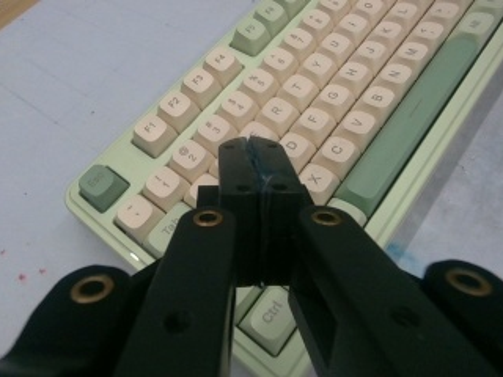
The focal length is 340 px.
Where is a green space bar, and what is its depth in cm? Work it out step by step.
Location: (367, 184)
Opposite edges: (395, 112), (425, 133)
Size in the image = √((425 − 395)² + (133 − 112)²) = 37 px
Real size ≈ 1.7 cm
Depth = focal length × real size / size in the image = 340 × 1.7 / 37 = 15.6 cm
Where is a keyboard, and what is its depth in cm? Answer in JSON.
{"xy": [351, 79], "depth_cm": 17.8}
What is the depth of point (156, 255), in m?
0.152
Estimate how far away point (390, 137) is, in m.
0.160
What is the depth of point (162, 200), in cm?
15.9
